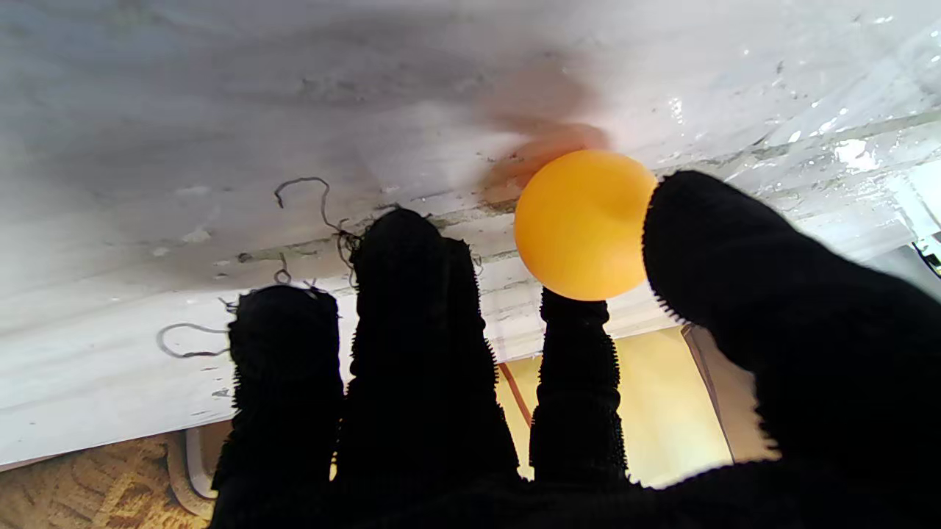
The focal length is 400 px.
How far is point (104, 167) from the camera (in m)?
0.072
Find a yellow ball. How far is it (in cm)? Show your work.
Position in the image: (586, 193)
Opposite edges: (574, 298), (590, 151)
Span in the image = √((590 - 574)² + (298 - 151)²) = 148 px
Real span ≈ 3.7 cm
Distance = focal length × real span / span in the image = 400 × 3.7 / 148 = 10.0 cm
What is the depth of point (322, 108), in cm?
7.4
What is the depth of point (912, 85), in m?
0.129
